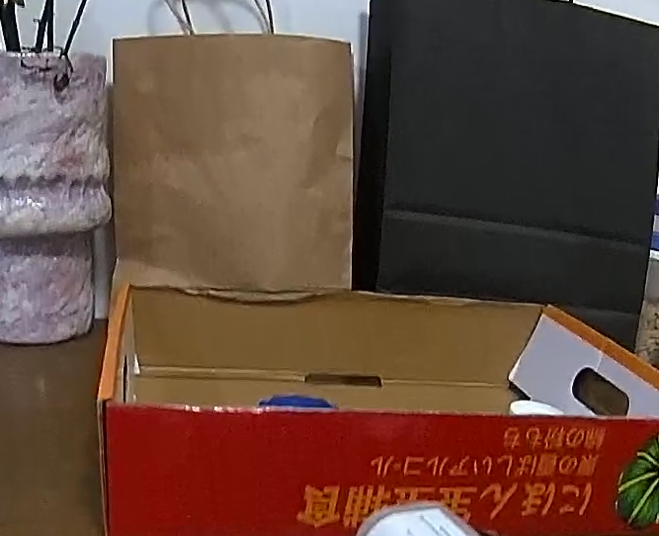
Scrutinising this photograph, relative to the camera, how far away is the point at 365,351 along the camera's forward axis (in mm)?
551

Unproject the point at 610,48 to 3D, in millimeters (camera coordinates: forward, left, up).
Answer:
(597, -250, 198)

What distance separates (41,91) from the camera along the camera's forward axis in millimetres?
524

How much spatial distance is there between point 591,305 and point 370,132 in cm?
24.3

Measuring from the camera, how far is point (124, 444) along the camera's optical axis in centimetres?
29.1

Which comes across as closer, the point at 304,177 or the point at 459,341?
the point at 459,341

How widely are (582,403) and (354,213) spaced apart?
277 millimetres

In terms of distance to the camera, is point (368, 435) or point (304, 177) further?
point (304, 177)

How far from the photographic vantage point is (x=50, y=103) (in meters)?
0.529

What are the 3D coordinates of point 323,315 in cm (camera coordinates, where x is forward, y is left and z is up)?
(53.8, 0.4, -3.5)

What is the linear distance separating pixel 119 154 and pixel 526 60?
355 millimetres

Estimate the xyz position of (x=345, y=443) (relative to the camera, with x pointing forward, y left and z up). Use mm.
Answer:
(311, -8, -74)

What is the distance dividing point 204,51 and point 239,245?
17.0cm

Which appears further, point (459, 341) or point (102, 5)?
point (102, 5)

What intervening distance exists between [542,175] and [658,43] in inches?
6.92

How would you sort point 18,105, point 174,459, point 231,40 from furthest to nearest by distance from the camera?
point 231,40, point 18,105, point 174,459

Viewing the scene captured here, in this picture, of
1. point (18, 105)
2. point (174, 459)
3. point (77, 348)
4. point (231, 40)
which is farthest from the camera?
point (231, 40)

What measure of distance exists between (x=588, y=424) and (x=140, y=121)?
17.47 inches

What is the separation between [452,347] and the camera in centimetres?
56.5

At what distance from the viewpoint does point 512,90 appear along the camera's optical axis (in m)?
0.594

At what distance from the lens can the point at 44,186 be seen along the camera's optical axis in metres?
0.539

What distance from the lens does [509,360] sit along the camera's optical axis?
1.899ft

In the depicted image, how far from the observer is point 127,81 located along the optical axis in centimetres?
61.3
